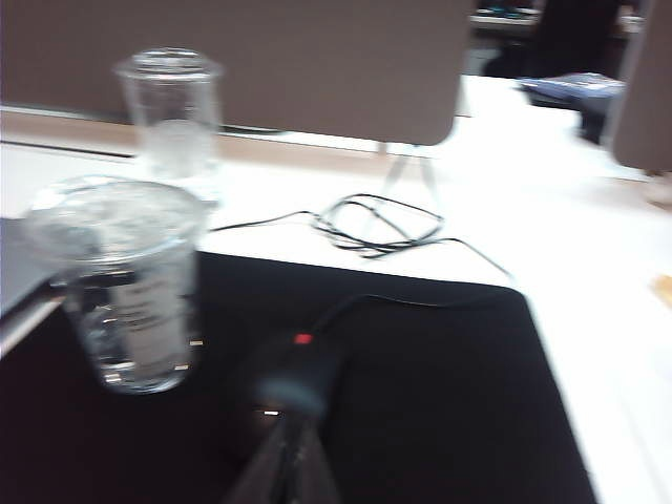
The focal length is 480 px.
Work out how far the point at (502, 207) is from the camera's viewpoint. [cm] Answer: 56 centimeters
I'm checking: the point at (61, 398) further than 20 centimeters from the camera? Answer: yes
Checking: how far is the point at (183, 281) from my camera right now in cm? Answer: 27 centimeters
